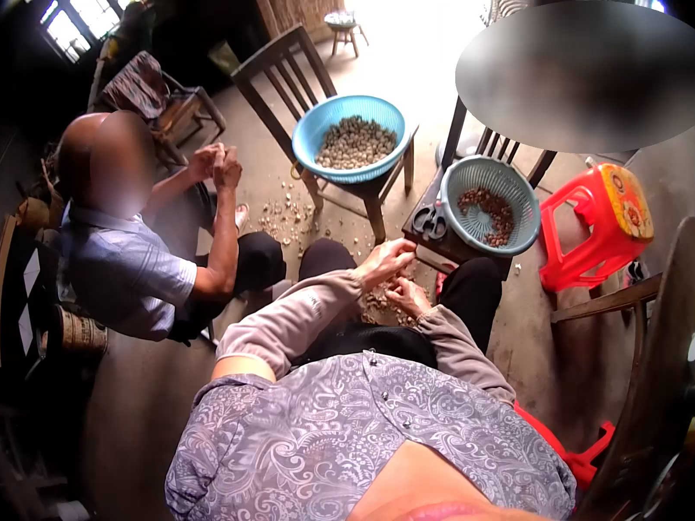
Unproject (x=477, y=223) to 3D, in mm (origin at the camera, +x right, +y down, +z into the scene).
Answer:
(354, -100, 666)

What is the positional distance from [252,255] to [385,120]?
57.2 cm

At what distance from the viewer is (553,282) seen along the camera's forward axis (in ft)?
2.808

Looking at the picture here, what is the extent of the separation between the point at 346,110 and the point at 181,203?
644 millimetres

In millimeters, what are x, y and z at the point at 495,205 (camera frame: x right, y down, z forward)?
(421, -152, 663)

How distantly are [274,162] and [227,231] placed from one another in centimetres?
77.7

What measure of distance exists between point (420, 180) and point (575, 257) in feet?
2.417

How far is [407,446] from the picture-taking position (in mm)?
208

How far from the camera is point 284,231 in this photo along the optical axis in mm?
1126

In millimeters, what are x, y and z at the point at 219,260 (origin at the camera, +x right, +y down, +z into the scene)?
(-297, 1, 576)

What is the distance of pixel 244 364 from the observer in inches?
12.32

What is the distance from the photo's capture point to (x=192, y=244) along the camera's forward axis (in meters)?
0.844

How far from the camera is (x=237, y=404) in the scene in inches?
8.66

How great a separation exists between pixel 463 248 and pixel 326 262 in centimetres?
35.1

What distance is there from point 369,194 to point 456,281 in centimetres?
38.4

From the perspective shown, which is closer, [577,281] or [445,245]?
[445,245]

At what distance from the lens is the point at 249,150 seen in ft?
4.154

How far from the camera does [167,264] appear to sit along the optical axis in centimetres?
46.2

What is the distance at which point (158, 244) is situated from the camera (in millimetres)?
577

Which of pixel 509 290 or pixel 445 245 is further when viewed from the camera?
pixel 509 290
